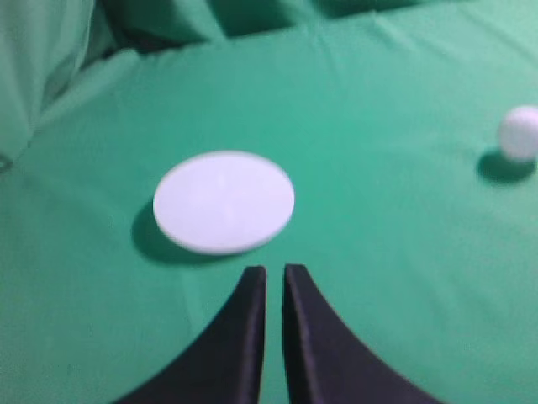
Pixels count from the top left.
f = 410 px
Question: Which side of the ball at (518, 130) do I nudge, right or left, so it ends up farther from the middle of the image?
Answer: left

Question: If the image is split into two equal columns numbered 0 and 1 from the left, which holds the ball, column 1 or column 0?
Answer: column 1

